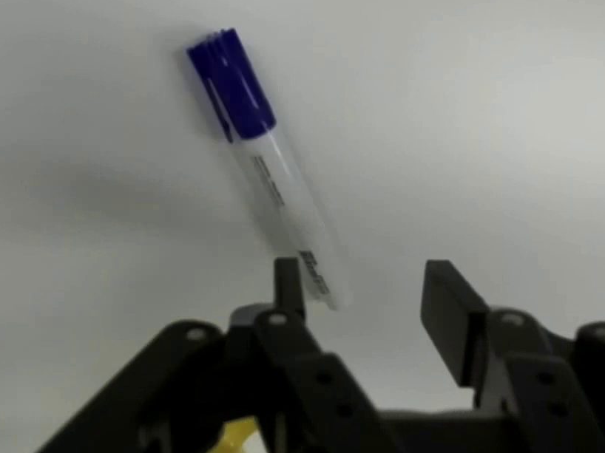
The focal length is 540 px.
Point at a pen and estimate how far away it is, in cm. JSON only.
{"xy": [217, 56], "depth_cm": 19.4}
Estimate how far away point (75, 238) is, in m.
0.214
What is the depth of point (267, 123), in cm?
21.1
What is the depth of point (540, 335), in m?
0.121
